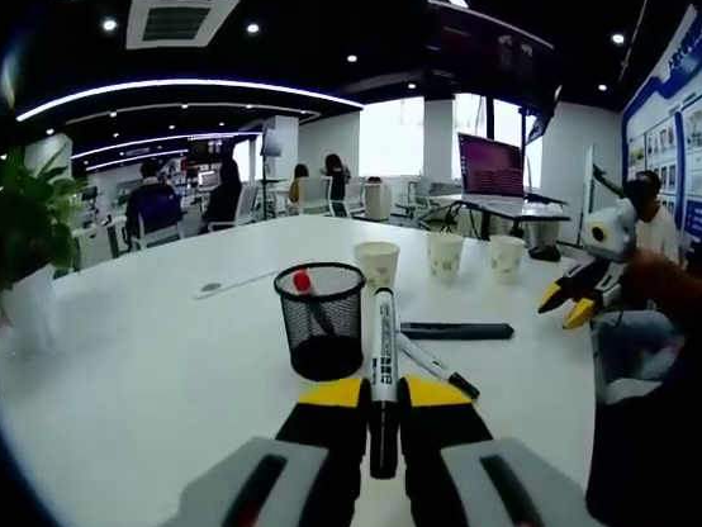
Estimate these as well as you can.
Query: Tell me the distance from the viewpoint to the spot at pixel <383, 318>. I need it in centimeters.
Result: Estimated at 16.5 centimeters.
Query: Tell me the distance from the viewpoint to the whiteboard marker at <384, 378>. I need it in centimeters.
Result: Estimated at 11.7 centimeters.
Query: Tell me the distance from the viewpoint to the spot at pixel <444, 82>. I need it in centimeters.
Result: Estimated at 70.9 centimeters.
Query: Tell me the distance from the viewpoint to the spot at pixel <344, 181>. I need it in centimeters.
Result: Estimated at 335.1 centimeters.
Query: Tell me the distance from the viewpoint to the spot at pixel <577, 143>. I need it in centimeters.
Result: Estimated at 274.1 centimeters.
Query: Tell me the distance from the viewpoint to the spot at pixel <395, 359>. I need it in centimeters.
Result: Estimated at 13.2 centimeters.
